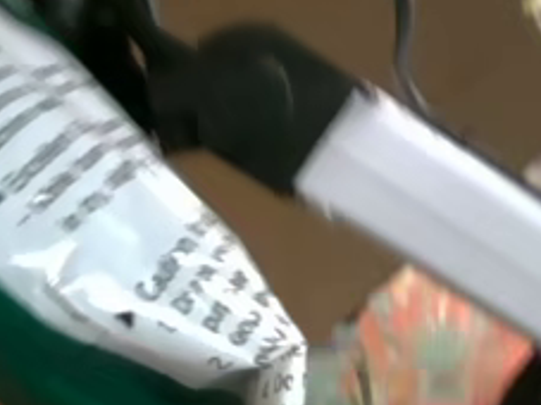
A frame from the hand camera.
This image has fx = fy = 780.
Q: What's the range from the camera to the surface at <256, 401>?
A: approximately 8.4 cm
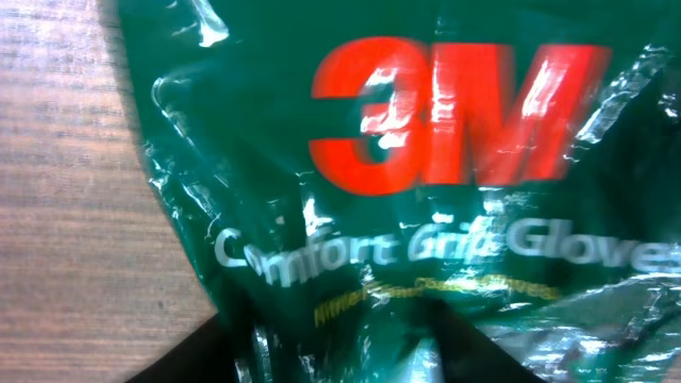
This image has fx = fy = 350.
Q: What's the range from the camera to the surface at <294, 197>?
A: approximately 8.8 cm
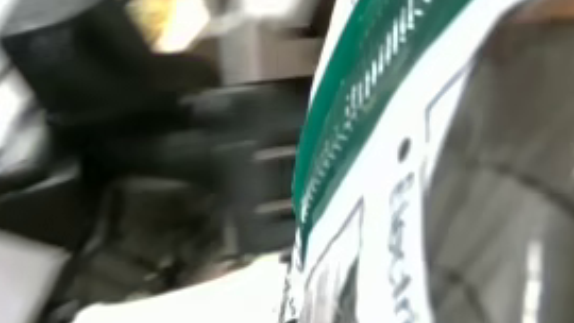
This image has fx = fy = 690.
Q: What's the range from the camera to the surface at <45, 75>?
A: approximately 32.5 cm
